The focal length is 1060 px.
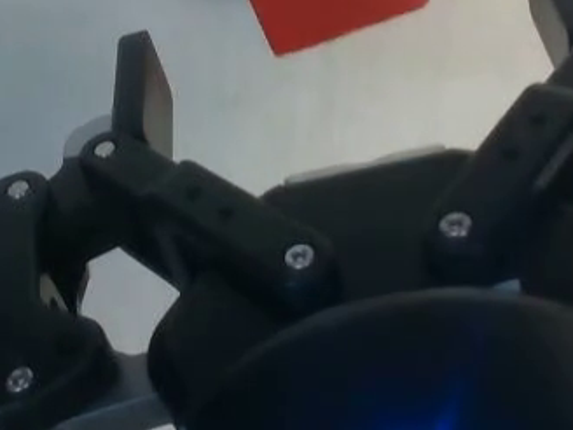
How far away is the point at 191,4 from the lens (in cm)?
36.2

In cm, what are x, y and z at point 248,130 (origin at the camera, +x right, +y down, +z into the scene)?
(-1.4, -3.2, 39.5)

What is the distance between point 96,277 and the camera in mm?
442

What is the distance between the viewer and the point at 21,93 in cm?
38.4

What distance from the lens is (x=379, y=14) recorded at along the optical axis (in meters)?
0.306

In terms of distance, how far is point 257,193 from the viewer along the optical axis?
41.4cm

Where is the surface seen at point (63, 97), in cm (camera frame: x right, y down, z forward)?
(-8.2, -4.3, 38.5)

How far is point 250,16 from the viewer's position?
36.5 cm

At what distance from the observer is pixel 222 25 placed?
36.7 centimetres

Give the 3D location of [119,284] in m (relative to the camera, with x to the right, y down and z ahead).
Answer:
(-0.070, 0.029, 0.445)

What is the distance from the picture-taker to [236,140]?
398 millimetres

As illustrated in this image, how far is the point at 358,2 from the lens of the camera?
30.3 centimetres
